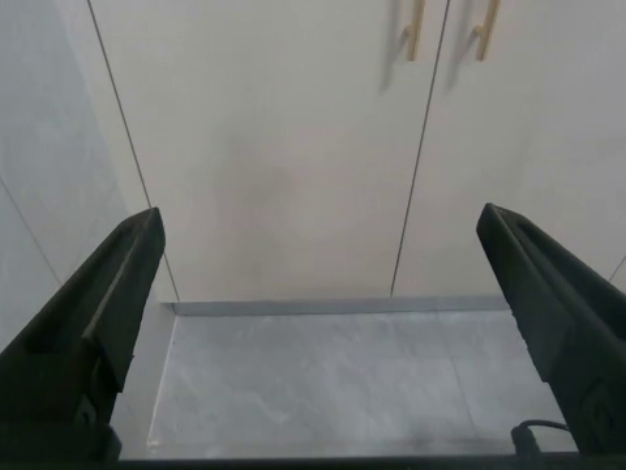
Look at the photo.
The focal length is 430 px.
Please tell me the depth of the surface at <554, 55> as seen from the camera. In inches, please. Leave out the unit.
20
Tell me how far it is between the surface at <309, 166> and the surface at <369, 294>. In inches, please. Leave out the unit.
11
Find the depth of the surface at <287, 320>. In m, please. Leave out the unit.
0.91
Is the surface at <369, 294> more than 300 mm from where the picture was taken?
Yes
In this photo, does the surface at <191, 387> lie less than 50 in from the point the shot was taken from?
Yes
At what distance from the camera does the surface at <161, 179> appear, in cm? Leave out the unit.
58
